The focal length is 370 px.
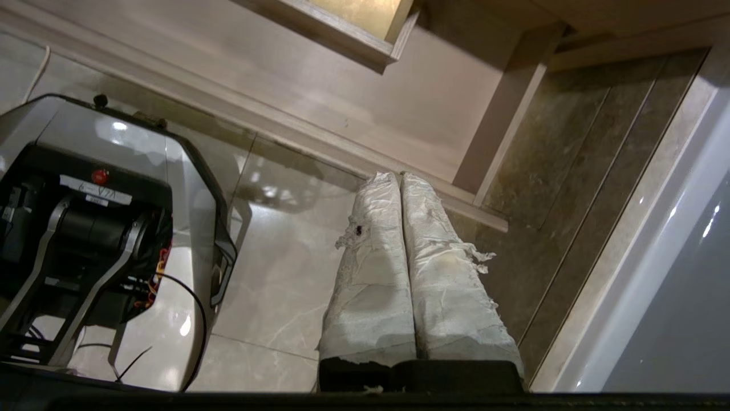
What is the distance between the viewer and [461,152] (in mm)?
821

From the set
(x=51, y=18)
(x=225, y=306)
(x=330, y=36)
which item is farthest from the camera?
(x=225, y=306)

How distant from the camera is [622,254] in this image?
561mm

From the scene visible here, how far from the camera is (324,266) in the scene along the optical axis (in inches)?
43.31

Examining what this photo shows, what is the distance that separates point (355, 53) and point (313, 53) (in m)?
0.082

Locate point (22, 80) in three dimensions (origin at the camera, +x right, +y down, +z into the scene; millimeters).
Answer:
(-795, -293, 844)

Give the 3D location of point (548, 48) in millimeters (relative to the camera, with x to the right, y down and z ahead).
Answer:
(340, -297, 686)

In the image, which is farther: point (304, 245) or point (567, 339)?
point (304, 245)

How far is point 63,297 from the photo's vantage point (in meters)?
0.860

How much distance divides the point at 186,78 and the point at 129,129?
0.697 feet

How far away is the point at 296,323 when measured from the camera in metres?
1.128

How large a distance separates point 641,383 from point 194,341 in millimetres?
853

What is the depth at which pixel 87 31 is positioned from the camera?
1.786ft

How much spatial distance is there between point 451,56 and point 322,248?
2.029 ft

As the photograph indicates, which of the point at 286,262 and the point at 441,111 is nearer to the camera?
the point at 441,111

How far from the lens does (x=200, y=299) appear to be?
31.99 inches

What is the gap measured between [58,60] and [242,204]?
1.725 ft

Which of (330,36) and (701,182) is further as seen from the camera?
(330,36)

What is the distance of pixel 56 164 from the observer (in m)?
0.688

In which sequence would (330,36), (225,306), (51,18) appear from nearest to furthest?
(51,18), (330,36), (225,306)

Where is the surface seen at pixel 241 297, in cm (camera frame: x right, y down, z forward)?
(-36.6, 26.2, 107.1)

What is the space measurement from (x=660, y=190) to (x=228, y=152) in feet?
3.008

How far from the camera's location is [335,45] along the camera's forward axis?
2.342 ft
